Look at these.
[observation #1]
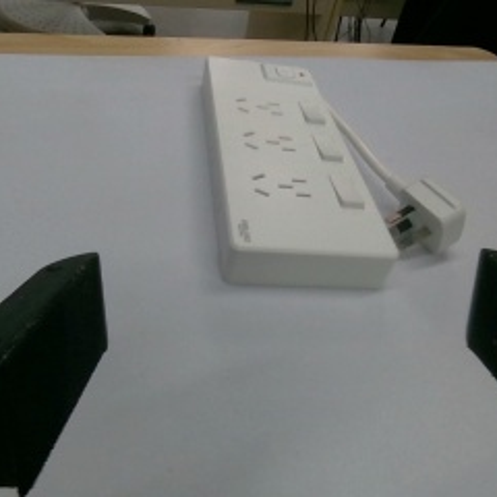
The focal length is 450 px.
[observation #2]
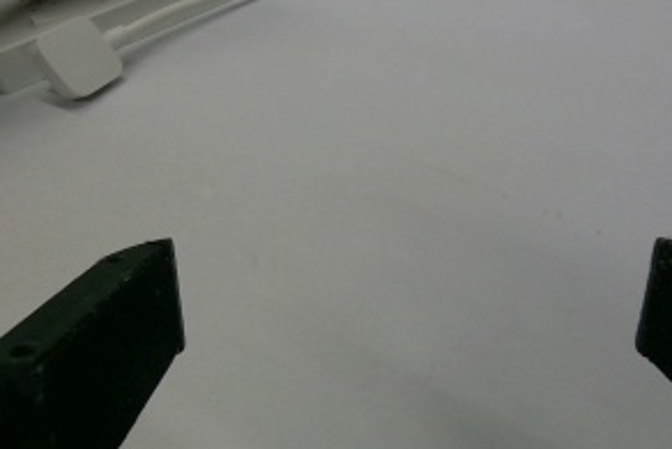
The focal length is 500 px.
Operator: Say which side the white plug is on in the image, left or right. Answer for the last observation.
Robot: left
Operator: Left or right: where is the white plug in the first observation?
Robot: right
